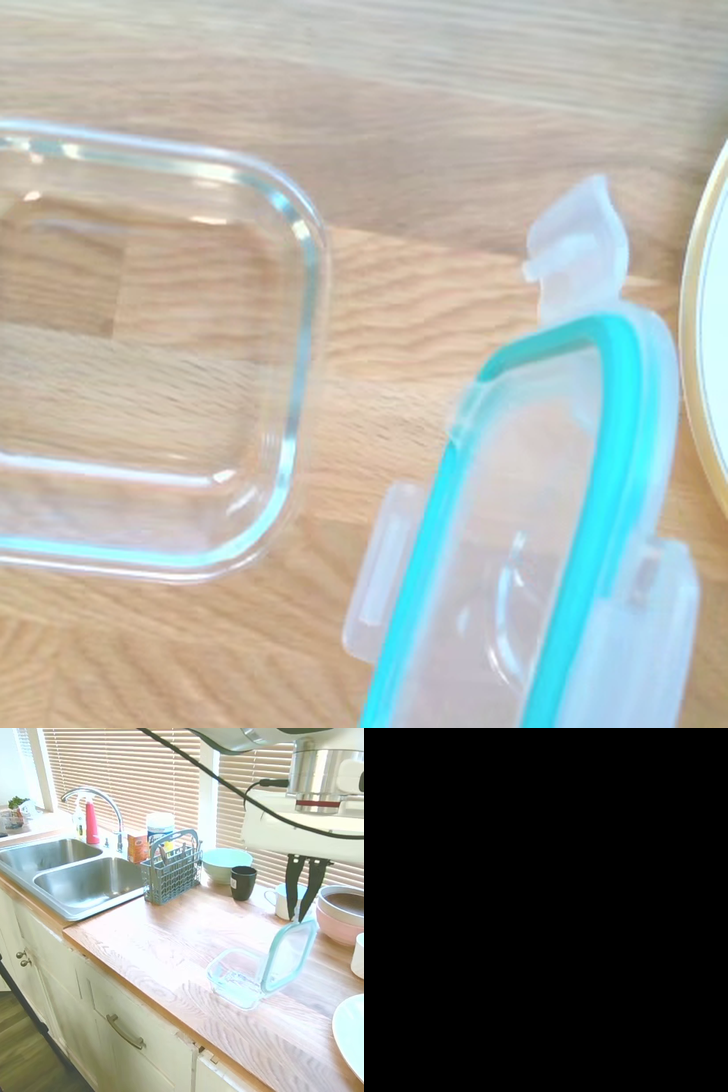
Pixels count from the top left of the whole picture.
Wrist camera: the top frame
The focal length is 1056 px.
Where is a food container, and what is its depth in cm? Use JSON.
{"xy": [91, 350], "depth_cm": 36.0}
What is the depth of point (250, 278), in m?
0.361
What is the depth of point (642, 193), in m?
0.368
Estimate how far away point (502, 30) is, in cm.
36.0
